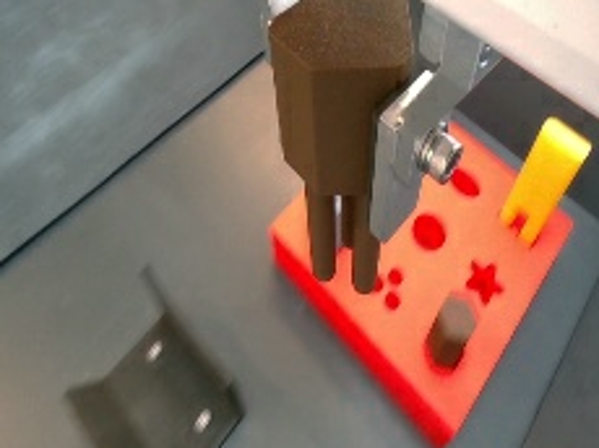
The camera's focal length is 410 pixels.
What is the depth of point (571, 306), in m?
0.448
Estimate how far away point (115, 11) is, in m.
0.495
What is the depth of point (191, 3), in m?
0.543
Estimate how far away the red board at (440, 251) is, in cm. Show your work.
Actual size ≈ 23.2 cm
Edges: (350, 342), (514, 178)
Apparent size = √((514 - 350)² + (342 - 178)²) = 232 px
Distance from the camera = focal length · actual size / apparent size = 410 · 23.2 / 232 = 41.0 cm
